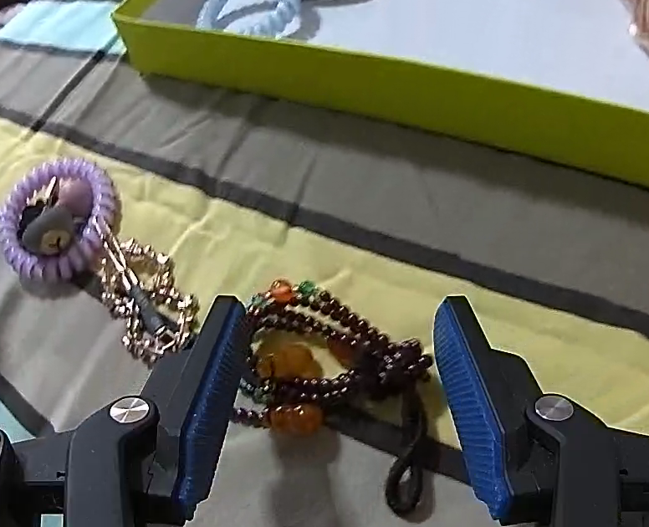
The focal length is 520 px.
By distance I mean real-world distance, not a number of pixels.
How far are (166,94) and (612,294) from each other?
7.50 inches

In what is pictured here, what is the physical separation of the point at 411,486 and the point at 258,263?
0.263 ft

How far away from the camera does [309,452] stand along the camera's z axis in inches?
5.04

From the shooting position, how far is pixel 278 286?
0.140 meters

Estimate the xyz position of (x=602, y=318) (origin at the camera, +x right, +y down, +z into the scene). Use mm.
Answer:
(76, 17, 127)

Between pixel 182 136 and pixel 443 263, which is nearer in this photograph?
pixel 443 263

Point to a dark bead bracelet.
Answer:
(332,365)

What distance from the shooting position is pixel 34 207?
0.588 feet

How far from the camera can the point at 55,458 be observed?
2.93 inches

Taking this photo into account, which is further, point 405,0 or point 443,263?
point 405,0

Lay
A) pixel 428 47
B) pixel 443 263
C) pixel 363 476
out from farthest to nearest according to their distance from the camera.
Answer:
pixel 428 47
pixel 443 263
pixel 363 476

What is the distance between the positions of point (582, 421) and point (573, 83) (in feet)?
0.456

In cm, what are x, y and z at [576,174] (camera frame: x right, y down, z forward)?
(8.1, -2.6, 15.0)

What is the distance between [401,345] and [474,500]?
0.045 metres

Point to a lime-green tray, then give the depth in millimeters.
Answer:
[474,101], 145 millimeters

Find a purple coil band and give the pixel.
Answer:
(56, 227)

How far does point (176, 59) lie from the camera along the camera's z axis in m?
0.199

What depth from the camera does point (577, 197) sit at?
0.480 ft

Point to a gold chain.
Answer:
(144, 298)

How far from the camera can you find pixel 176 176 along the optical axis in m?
0.184

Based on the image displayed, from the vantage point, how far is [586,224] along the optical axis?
141 mm
